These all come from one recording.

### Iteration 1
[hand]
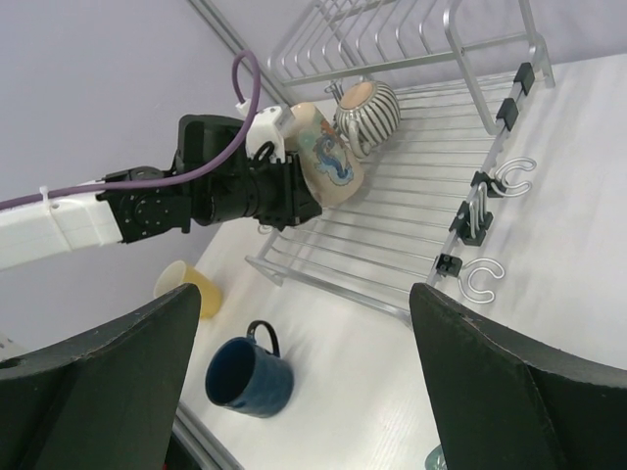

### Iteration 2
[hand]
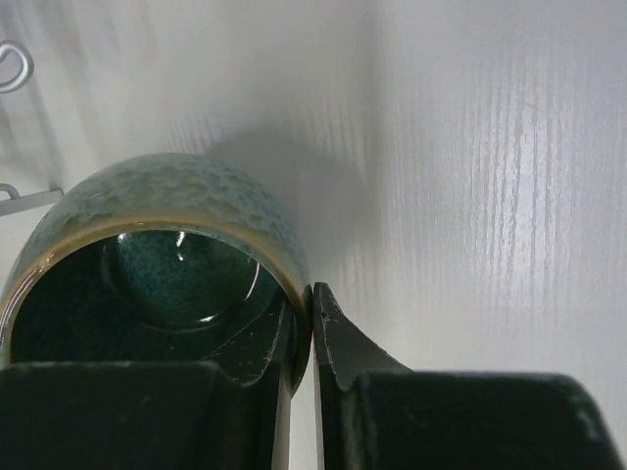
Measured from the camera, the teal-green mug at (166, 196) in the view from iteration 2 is 10.7 centimetres away.
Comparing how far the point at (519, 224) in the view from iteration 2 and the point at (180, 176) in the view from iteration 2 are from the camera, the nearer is the point at (180, 176) in the view from iteration 2.
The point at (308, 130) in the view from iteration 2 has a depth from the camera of 17.3 centimetres.
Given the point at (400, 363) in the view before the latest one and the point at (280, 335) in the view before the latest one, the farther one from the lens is the point at (280, 335) in the view before the latest one.
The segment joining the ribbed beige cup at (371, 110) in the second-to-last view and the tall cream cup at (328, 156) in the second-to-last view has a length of 11.0 centimetres.
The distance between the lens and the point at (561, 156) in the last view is 15.2 centimetres.
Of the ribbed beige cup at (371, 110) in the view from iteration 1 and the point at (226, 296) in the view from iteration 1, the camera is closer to the ribbed beige cup at (371, 110) in the view from iteration 1.
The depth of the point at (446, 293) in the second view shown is 18.3 centimetres.
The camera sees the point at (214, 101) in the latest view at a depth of 18.0 centimetres.
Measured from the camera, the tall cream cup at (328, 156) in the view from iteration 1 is 54.7 centimetres away.
